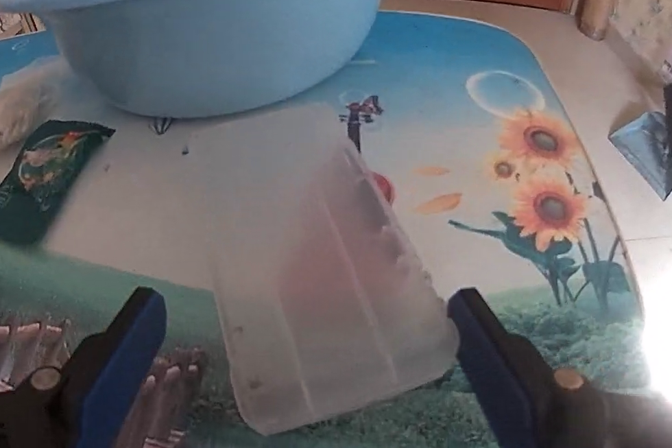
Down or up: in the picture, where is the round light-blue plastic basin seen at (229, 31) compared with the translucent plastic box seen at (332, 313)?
Up.
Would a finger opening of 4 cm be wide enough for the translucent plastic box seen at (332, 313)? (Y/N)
N.
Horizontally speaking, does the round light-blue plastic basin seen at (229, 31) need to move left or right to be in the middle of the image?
Right.
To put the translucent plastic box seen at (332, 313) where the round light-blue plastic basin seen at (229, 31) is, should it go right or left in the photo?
Left.
